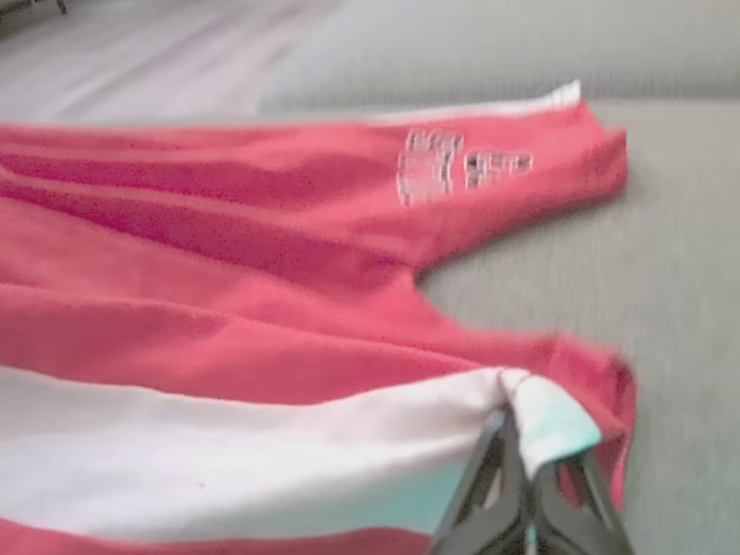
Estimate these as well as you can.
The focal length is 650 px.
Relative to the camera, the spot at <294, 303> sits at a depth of 21.0 cm.
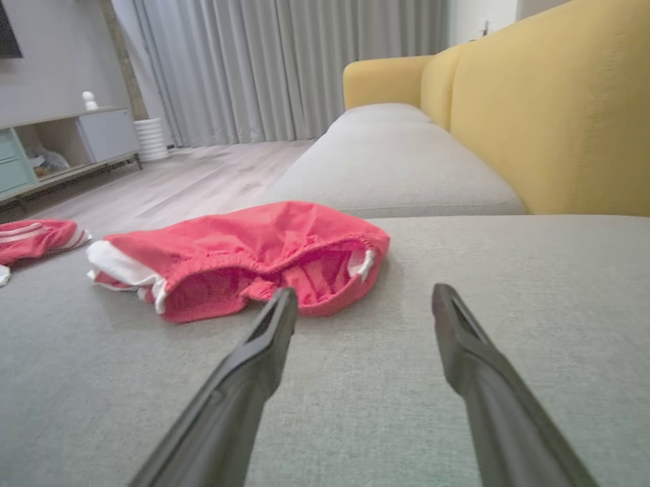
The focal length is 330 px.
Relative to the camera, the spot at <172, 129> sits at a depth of 394.7 cm.
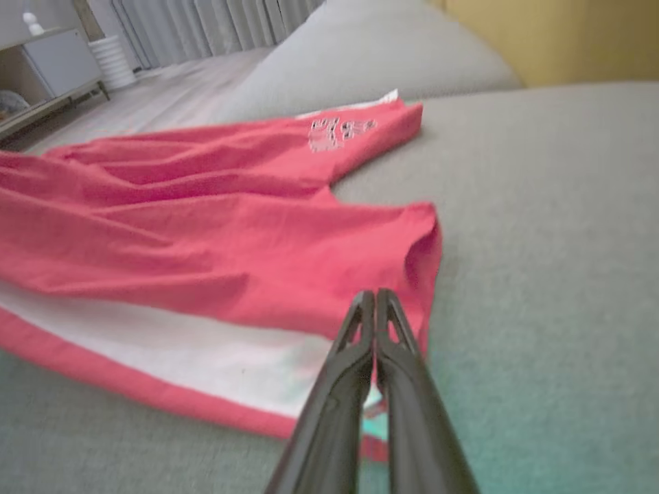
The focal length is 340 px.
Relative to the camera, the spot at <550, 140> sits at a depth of 25.0 cm.
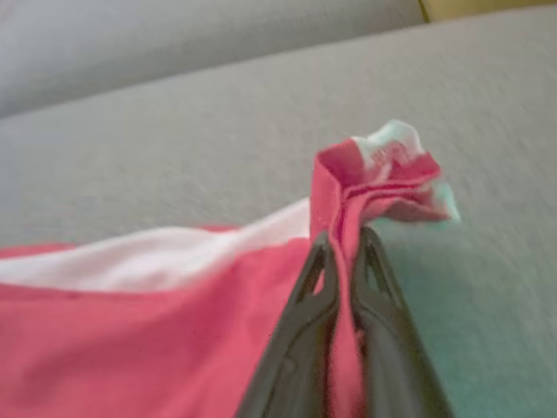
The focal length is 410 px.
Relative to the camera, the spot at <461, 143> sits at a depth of 21.0 cm.
